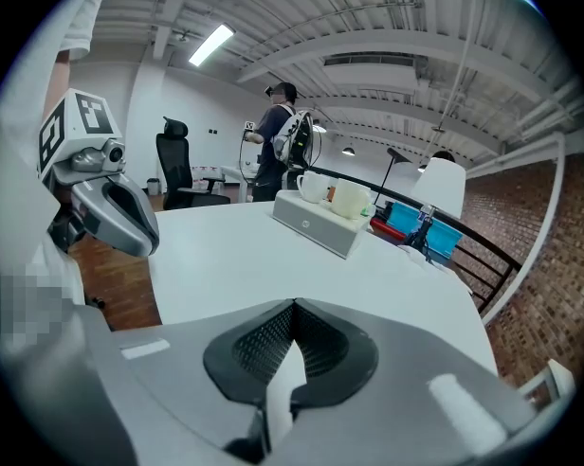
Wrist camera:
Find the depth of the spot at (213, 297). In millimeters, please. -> 156 mm
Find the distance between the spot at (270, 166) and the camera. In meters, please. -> 1.049 m
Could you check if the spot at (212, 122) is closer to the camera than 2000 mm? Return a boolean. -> false
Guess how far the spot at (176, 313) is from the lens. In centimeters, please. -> 12.2 cm
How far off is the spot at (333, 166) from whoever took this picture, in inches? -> 225.6 in
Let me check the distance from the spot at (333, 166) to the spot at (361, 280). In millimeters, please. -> 6452 mm
